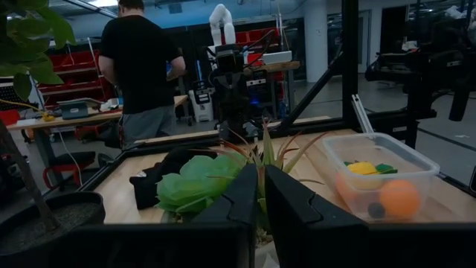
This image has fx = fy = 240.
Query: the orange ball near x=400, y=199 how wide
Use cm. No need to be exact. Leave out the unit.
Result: 6
